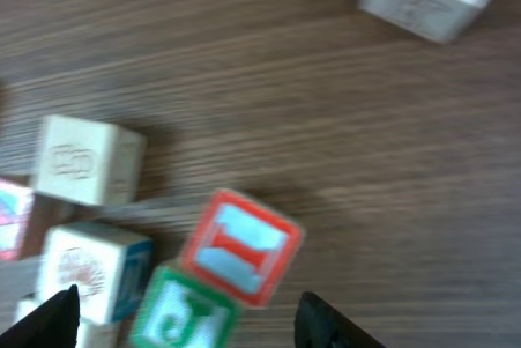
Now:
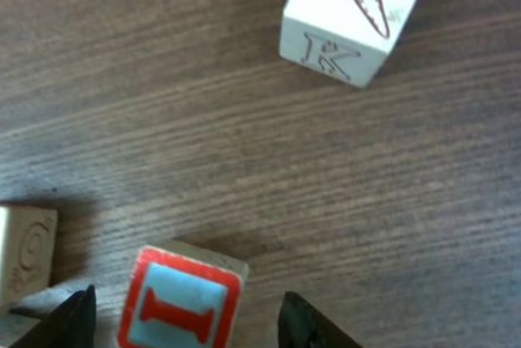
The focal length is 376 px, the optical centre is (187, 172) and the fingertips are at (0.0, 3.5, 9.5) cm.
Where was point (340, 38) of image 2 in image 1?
out of view
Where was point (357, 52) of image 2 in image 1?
[449, 8]
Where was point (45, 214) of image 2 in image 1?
[138, 137]
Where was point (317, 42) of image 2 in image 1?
out of view
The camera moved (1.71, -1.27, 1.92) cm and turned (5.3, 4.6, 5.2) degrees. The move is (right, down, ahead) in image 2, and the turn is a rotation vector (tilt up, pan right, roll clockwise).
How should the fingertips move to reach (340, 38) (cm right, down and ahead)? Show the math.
Match in image 1: out of view, so can't triangulate
Estimated depth ≈ 10.5 cm
Right of the camera = (x − centre x) × depth / focal length = (340 − 187) × 10.5 / 376 = 4.3 cm
Down from the camera = (y − centre y) × depth / focal length = (38 − 172) × 10.5 / 376 = -3.7 cm
Offset = (right, down, depth) − fingertips = (4.3, -3.7, 10.5) − (0.0, 3.5, 9.5) = (4.3, -7.2, 1.0) cm
Would the fingertips close on that exact spot? no
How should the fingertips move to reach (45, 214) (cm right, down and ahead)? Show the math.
Match in image 1: (138, 137)
Lens distortion: small
Corrected for the turn = (138, 137) rotated by (-5.3, -4.6, -5.2) degrees = (106, 178)
Shift in x = 106 − 45 = 61 px
Pixels from centre = 106 − 187 = -81 px
Depth = (focal length × move right − pixels from centre × move ahead) / shift = (376 × 1.71 − (-81) × 1.92) / 61 = (642.96 − (-155.52)) / 61 = 798.48 / 61 = 13.1 cm
Right of the camera = (x − centre x) × depth / focal length = (45 − 187) × 13.1 / 376 = -4.9 cm
Down from the camera = (y − centre y) × depth / focal length = (214 − 172) × 13.1 / 376 = 1.5 cm
Offset = (right, down, depth) − fingertips = (-4.9, 1.5, 13.1) − (0.0, 3.5, 9.5) = (-4.9, -2.0, 3.6) cm
Would the fingertips close on that exact spot? no
